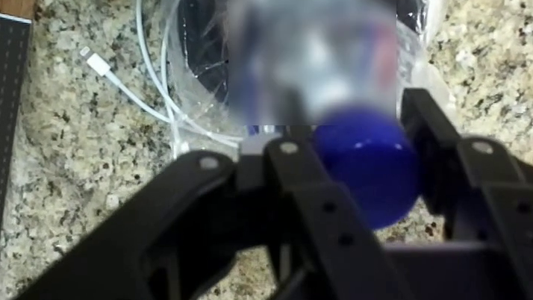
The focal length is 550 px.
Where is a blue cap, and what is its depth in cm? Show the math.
Location: (370, 169)
Endpoints: (337, 113), (408, 210)
Apparent size = sqrt((408 - 337)**2 + (210 - 113)**2) = 120 px
Actual size ~ 3.3 cm
Depth = focal length * actual size / apparent size = 550 * 3.3 / 120 = 15.1 cm
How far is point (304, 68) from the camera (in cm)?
18.5
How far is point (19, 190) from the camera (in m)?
0.341
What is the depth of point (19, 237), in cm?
35.0
